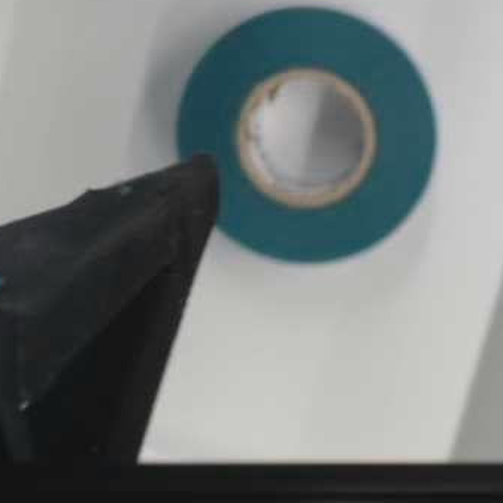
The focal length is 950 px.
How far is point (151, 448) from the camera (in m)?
0.284
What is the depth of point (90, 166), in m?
0.272
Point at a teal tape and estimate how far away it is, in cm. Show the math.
Pixel: (279, 41)
Edges: (251, 20), (368, 245)
Span in pixels = √((368 − 251)² + (245 − 20)²) = 254 px
Actual span ≈ 6.6 cm
Distance = focal length × actual span ÷ span in pixels = 950 × 6.6 ÷ 254 = 24.7 cm
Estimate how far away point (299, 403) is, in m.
0.281
